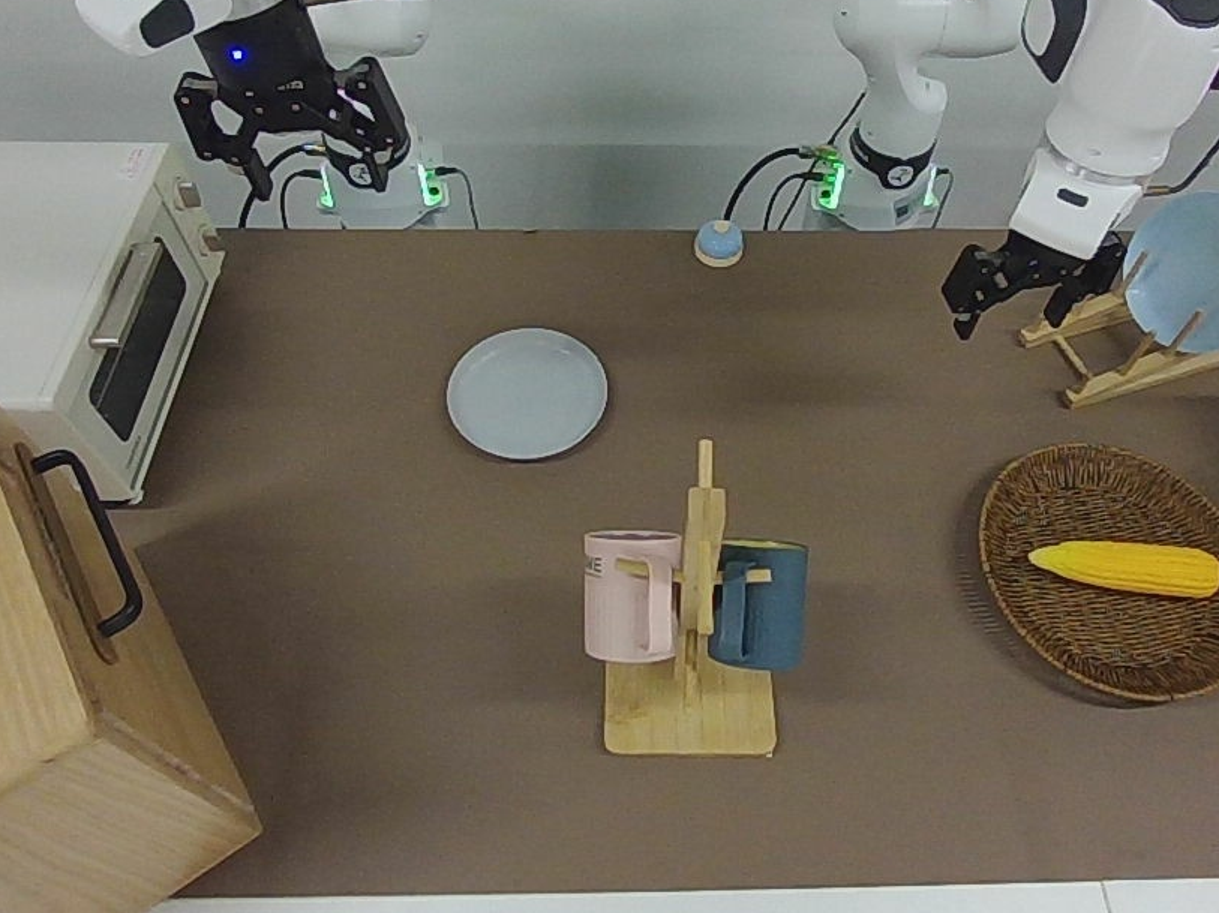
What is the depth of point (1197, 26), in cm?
58.2
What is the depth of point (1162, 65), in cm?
59.9
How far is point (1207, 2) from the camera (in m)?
0.578
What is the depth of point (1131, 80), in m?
0.614
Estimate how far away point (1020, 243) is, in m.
0.758
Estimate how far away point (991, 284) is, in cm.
80.7
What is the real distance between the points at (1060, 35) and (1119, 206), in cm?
13.1
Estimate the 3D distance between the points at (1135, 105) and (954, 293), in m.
0.226
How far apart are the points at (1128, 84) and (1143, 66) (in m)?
0.015
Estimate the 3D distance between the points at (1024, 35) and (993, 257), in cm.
17.5
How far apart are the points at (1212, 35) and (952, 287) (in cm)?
27.8
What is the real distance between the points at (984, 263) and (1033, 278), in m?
0.050
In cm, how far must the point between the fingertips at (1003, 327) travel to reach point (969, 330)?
5.1
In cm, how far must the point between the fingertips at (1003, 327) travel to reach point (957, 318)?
6.1
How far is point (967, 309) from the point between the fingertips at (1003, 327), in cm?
7.2
